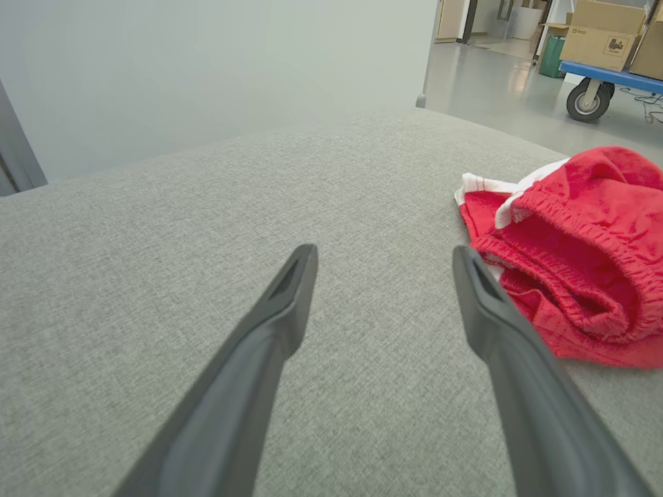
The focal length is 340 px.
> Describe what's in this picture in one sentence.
A pair of grey gripper fingers reaches over a grey textured surface with a crumpled red and white garment on the right, and a blue cart carrying cardboard boxes is in the background.
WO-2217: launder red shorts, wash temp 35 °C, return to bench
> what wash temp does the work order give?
35 °C
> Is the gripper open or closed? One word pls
Open
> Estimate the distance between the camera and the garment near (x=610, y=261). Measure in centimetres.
Approx. 16.9 cm
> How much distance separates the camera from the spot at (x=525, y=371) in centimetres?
Approx. 6.4 cm
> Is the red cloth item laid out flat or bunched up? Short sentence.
It is bunched up in a loose pile.
